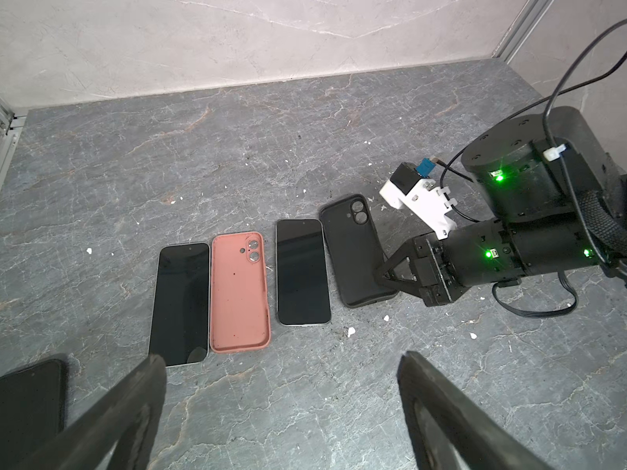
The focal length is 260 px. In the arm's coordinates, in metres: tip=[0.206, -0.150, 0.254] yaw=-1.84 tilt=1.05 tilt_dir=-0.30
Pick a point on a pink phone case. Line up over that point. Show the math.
Pink phone case: at (240, 320)
Where the gripper would land: (271, 398)
Offset right in the image ≈ -0.040 m
Offset up in the image ≈ 0.079 m
Image right, in the arm's axes = (cos(yaw), sin(yaw)) = (cos(-1.84), sin(-1.84)) = (-0.266, -0.964)
Image up, in the arm's axes = (-sin(yaw), cos(yaw)) = (0.964, -0.266)
Move = offset right · image right + offset up · image up = -0.040 · (-0.266, -0.964) + 0.079 · (0.964, -0.266) = (0.087, 0.018) m
Goal = tip + move = (0.206, -0.150) + (0.087, 0.018) = (0.293, -0.132) m
Distance to move = √(0.087² + 0.018²) = 0.089 m
Lined up before moving (within 0.02 m)? 0.089 ≥ 0.02, so no
